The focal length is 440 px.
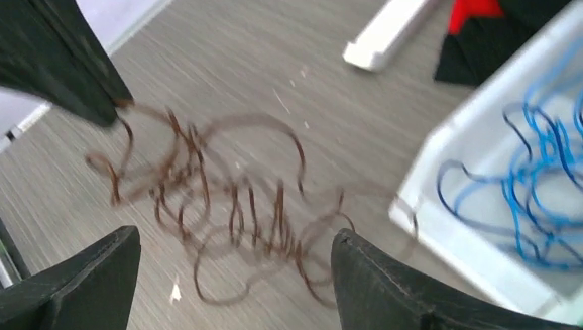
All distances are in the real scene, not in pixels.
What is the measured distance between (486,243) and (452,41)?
19.4cm

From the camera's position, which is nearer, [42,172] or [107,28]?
[42,172]

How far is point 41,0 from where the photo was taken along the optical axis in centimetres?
11.9

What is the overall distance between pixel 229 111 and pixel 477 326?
39.5 centimetres

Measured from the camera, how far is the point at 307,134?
405mm

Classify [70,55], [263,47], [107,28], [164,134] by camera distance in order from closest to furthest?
[70,55] < [164,134] < [263,47] < [107,28]

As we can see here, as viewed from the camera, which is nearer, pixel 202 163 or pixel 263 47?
pixel 202 163

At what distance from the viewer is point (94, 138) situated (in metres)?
0.472

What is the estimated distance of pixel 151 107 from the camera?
0.475 metres

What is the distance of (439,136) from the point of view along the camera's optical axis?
284 millimetres

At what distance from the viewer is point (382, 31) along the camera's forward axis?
0.419 metres

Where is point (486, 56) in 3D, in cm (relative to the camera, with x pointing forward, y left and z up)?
(37.8, -15.7, 8.8)

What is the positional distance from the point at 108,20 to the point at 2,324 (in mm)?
646

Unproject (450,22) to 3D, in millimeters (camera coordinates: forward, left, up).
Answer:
(422, -143, 129)

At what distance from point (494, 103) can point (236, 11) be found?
0.333 m

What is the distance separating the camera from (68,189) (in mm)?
442

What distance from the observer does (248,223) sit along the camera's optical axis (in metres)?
0.371

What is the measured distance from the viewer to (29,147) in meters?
0.492

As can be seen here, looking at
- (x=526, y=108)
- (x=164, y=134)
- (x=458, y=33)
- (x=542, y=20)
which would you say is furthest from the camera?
(x=164, y=134)

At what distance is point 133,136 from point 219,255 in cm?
18.2

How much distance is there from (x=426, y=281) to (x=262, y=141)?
1.054 feet

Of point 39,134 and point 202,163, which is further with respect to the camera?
point 39,134

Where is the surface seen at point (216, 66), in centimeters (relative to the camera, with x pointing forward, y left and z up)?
(48.3, 8.4, 10.9)
